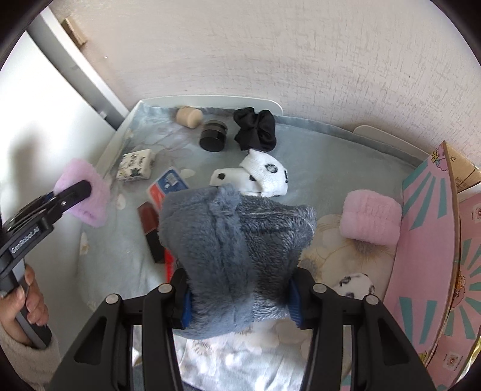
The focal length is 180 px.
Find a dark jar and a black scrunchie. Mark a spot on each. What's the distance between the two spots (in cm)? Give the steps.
Dark jar: at (212, 136), depth ~ 21.7 cm
Black scrunchie: at (255, 129), depth ~ 19.8 cm
Gap in the image plane ~ 5.2 cm
Depth gap = 21.7 - 19.8 = 1.9 cm
Straight-line distance = sqrt(gap in the image plane**2 + depth gap**2) = sqrt(5.2**2 + 1.9**2) = 5.5 cm
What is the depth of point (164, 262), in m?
0.196
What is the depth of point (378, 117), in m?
0.157
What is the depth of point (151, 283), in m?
0.195
